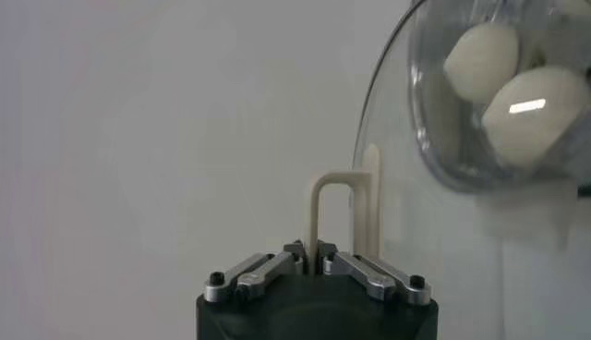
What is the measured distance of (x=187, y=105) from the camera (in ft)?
1.88

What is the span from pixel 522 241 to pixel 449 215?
110 millimetres

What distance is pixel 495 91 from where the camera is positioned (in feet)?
0.92

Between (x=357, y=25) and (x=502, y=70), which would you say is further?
(x=357, y=25)

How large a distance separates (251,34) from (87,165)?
1.316ft

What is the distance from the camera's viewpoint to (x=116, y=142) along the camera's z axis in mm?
576

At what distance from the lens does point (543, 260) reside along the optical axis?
0.43 meters

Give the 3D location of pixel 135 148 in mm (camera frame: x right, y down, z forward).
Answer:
(-308, -44, 575)

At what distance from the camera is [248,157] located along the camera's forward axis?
1.861 feet

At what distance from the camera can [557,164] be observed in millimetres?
164

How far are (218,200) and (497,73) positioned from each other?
46.5 cm

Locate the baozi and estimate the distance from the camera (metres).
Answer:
(531, 109), 0.158 metres

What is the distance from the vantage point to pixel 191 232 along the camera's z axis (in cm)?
56.9

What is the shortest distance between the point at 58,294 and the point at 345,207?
57.3 centimetres

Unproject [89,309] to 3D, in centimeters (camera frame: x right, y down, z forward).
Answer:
(-39.7, 26.3, 57.4)

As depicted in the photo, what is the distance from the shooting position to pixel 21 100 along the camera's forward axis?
581mm

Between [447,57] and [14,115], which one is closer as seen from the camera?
[447,57]

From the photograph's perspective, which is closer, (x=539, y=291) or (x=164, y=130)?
(x=539, y=291)
